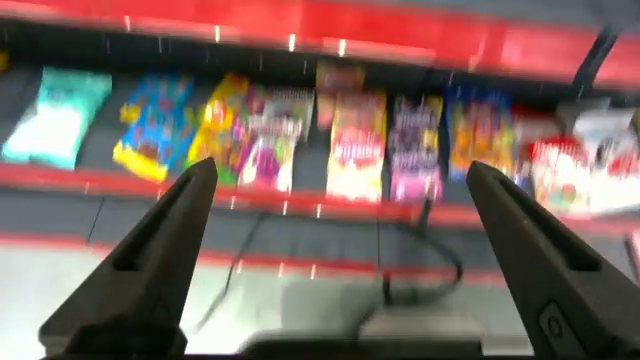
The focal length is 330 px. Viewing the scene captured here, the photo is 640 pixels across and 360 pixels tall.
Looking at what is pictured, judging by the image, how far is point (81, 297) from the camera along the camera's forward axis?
7.0 centimetres

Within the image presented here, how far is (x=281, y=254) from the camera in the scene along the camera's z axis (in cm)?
100.9

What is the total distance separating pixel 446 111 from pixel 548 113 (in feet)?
0.889

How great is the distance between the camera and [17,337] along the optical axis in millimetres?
929

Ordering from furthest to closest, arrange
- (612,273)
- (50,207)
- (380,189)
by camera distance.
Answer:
(50,207)
(380,189)
(612,273)

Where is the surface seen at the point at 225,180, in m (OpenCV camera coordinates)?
(-0.182, -0.012, 0.641)

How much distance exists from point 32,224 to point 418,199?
1.086 m

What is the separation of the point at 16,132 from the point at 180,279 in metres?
0.812

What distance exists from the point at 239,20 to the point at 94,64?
666 millimetres

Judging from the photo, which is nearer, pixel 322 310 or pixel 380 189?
pixel 380 189

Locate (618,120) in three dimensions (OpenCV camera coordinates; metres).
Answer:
(0.677, -0.150, 0.748)

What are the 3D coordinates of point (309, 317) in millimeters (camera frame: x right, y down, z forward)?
(-32, 415, 1048)

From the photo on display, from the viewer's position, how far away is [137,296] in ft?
0.229

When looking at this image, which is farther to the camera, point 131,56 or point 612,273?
point 131,56

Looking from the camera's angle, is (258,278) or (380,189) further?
(258,278)

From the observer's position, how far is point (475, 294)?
3.678ft

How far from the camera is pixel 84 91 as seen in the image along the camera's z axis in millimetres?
710

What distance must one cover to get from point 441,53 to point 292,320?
3.074ft

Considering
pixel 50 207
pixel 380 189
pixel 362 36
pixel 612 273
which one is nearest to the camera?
pixel 612 273

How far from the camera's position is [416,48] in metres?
0.302

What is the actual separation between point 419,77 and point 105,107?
2.299 feet

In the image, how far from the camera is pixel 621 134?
2.428ft

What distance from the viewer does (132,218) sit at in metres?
0.995
